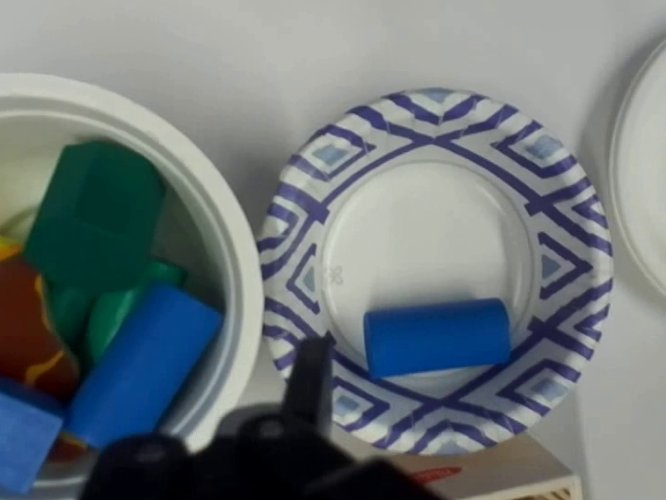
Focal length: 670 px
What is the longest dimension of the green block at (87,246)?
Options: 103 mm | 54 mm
54 mm
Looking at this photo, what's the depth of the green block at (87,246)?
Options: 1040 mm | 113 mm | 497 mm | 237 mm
237 mm
